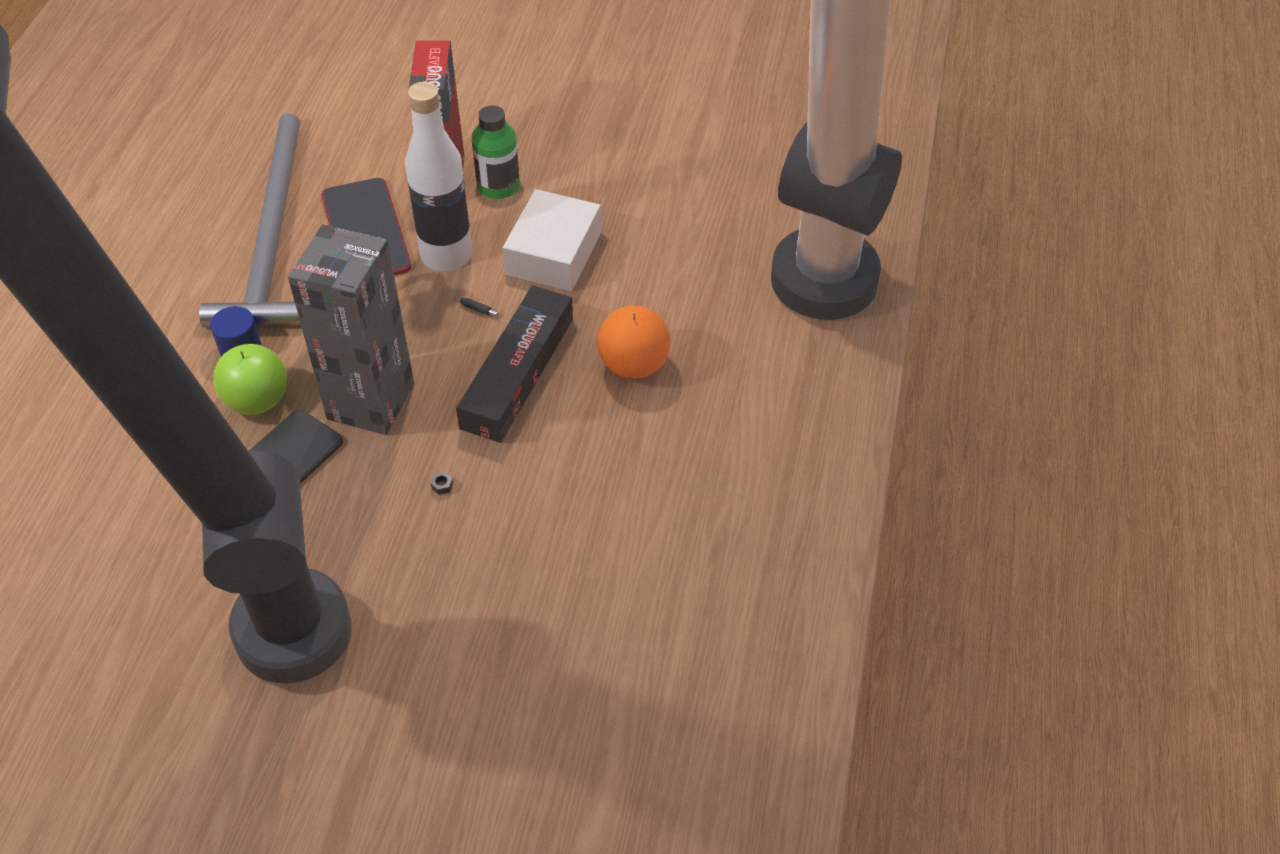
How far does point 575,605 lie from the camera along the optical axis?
1340mm

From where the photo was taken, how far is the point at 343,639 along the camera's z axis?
1.29m

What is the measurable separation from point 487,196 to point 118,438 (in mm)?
507

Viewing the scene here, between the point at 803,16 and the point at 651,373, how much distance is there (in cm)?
67.4

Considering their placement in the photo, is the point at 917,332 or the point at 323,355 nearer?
the point at 323,355

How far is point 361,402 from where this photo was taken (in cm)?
142.9

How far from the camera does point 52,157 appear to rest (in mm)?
1720

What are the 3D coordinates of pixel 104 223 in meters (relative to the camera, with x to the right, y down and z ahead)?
(-0.624, -0.237, 1.651)

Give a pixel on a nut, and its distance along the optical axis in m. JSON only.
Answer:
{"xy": [441, 478], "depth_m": 1.423}

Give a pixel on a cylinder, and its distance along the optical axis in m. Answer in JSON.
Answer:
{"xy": [233, 328], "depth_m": 1.493}

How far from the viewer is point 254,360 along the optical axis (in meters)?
1.44

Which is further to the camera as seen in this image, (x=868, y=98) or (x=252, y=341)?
(x=252, y=341)

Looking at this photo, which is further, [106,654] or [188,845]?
[106,654]

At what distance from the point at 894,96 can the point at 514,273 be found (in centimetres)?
56.3

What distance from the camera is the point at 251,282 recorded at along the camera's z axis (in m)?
1.56

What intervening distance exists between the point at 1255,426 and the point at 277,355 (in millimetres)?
1635

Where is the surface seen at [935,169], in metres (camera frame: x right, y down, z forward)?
(0.569, -0.496, 2.731)

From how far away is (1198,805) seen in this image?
1.95 meters

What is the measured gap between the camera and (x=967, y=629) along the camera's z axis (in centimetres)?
211.2
